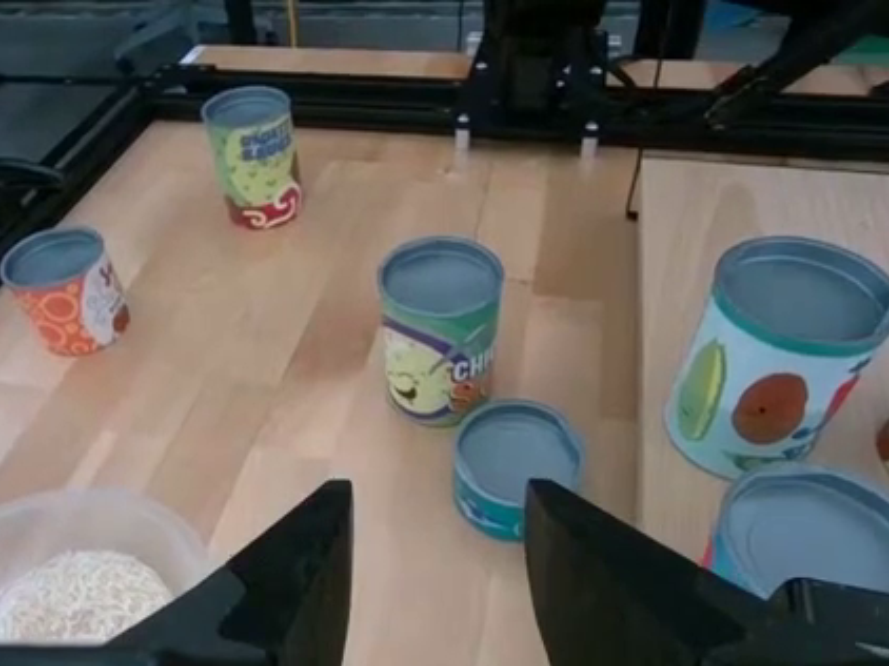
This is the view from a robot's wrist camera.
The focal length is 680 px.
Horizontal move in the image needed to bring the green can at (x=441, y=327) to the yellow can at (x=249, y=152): left.
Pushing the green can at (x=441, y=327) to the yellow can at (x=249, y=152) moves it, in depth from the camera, farther
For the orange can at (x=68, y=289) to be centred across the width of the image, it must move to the right.
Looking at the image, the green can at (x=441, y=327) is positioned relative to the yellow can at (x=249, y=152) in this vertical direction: down.
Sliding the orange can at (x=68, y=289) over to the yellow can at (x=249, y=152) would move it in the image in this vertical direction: up.
